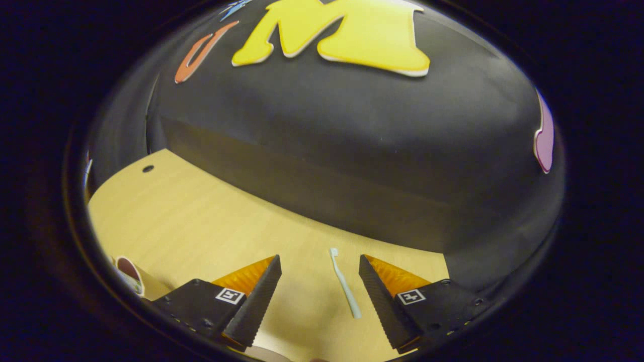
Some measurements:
Q: Depth reading at the surface at (387, 201) in inches?
A: around 10.4 inches
Q: what is distance of the surface at (228, 259) to the camera
In inches, please.
A: around 8.2 inches
Q: Is the surface at (337, 115) less than 3.4 inches out from the lens?
A: no
Q: Where along the depth axis is the surface at (260, 274), counting from the camera in inches?
A: around 4.4 inches
Q: Could you estimate how far the surface at (447, 232) is from the camera in inches?
A: around 10.3 inches
Q: Which is further off, the surface at (199, 243) or the surface at (265, 202)?
A: the surface at (265, 202)
